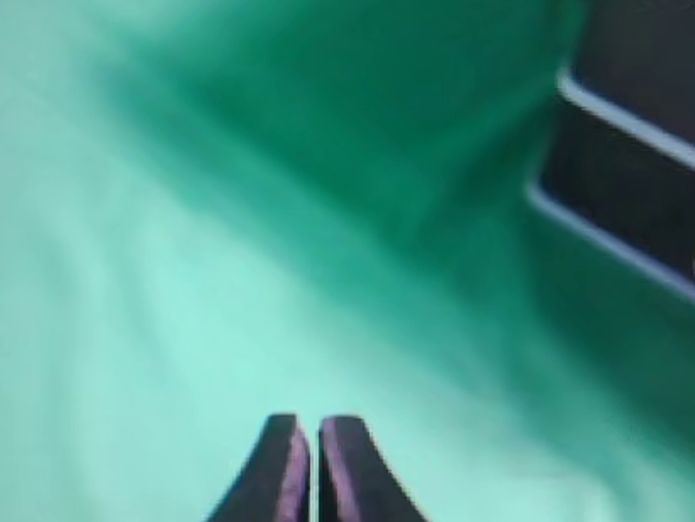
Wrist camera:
In three-dimensional space, how far apart are point x=517, y=194 and point x=33, y=434?
a) 11.4 centimetres
b) 32.9 centimetres
c) 19.4 centimetres
Answer: b) 32.9 centimetres
Between point x=461, y=209 and point x=317, y=324, what's the distance?
a) 6.2 centimetres
b) 54.4 centimetres
c) 12.8 centimetres
d) 26.4 centimetres
Answer: c) 12.8 centimetres
How far is point x=33, y=434 from where the picture was taken?
a) 44.6 centimetres
b) 31.6 centimetres
c) 63.0 centimetres
Answer: a) 44.6 centimetres
How far into the scene is point x=461, y=209, counting from the camera?
a) 87.5 centimetres
b) 54.2 centimetres
Answer: b) 54.2 centimetres
What depth would a depth sensor at the camera report for point x=294, y=363?
a) 47.2 centimetres
b) 23.7 centimetres
Answer: a) 47.2 centimetres
Give me the direct distance from point x=26, y=477 to point x=294, y=363.
a) 7.4 centimetres
b) 3.6 centimetres
c) 15.2 centimetres
d) 31.0 centimetres
Answer: c) 15.2 centimetres
